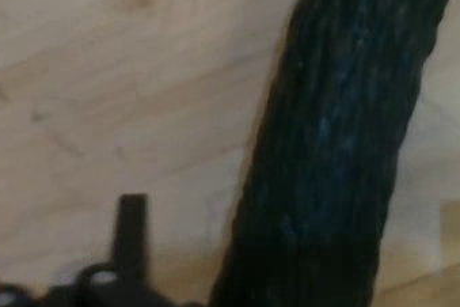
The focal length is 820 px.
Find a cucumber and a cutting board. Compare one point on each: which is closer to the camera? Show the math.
Cucumber: pixel (295, 285), depth: about 18.5 cm
Cutting board: pixel (68, 57), depth: about 24.8 cm
Comparison: 18.5 < 24.8
Closer: cucumber
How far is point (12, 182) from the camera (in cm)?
24.2
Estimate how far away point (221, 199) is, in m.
0.232
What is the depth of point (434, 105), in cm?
22.8
